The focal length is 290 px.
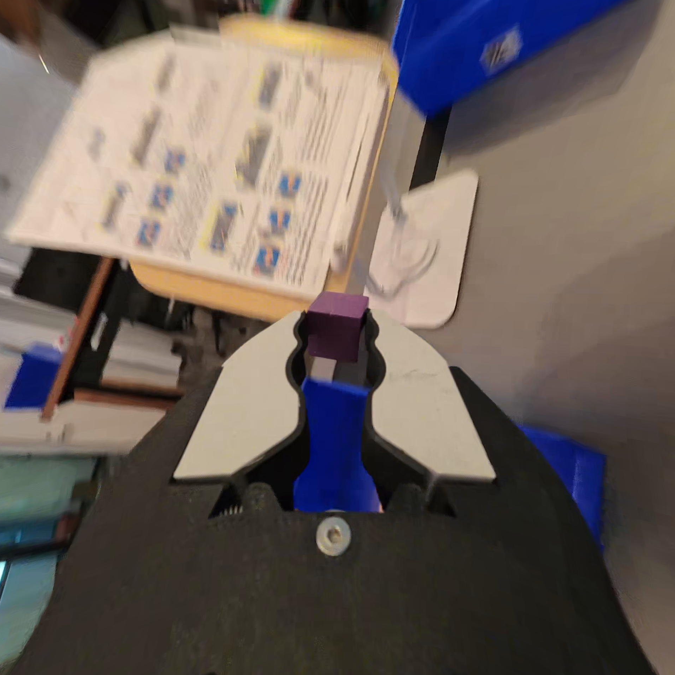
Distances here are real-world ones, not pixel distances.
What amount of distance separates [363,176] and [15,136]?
15.546 ft

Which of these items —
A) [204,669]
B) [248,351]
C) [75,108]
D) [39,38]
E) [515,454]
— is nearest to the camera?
[204,669]

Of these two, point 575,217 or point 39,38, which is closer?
point 575,217

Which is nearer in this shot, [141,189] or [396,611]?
[396,611]

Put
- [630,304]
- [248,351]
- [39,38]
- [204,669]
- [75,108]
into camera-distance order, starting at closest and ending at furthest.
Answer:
[204,669]
[248,351]
[630,304]
[75,108]
[39,38]

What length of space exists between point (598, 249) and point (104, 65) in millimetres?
653

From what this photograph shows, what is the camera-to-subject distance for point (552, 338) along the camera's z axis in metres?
0.285

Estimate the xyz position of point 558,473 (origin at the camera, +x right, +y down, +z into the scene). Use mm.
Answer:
(182, 112, 238)

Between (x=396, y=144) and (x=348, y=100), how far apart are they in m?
0.270

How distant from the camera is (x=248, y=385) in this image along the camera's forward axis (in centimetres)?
8.5

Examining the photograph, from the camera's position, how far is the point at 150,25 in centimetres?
484.9

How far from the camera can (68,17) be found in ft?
15.260

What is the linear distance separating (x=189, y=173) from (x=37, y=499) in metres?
5.957

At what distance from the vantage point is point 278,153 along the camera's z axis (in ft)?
1.021

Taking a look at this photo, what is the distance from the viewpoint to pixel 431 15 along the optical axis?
1.647ft

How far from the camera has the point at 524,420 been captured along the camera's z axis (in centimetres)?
28.3

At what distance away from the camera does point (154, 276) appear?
11.66 inches

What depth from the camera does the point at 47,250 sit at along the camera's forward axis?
1169 millimetres

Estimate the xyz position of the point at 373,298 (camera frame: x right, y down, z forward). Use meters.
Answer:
(0.058, -0.065, 0.473)

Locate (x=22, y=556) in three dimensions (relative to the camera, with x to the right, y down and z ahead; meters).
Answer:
(-1.139, 0.791, 1.022)

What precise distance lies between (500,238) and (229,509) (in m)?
0.395

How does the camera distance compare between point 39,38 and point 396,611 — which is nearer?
point 396,611

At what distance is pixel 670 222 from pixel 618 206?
0.043m
